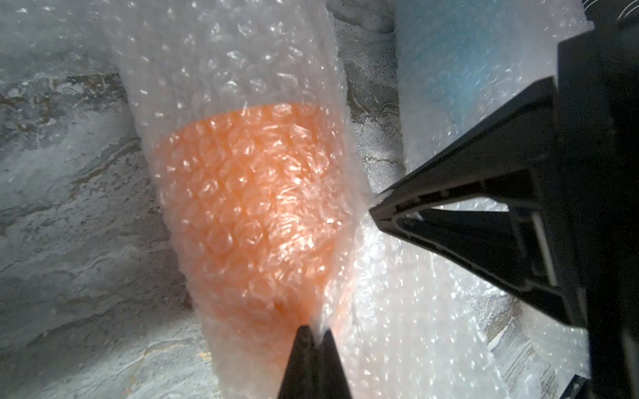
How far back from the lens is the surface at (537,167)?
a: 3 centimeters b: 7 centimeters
b

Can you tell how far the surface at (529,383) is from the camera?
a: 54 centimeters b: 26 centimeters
b

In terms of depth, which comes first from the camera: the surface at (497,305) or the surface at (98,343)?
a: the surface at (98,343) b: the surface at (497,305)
a

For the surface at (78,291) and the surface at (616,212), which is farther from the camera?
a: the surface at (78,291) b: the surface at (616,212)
a

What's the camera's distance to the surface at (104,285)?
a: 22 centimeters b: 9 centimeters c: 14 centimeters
c

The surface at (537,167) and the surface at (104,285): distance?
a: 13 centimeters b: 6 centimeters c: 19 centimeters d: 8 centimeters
c

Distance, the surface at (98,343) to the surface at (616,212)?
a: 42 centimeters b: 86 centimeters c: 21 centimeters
c

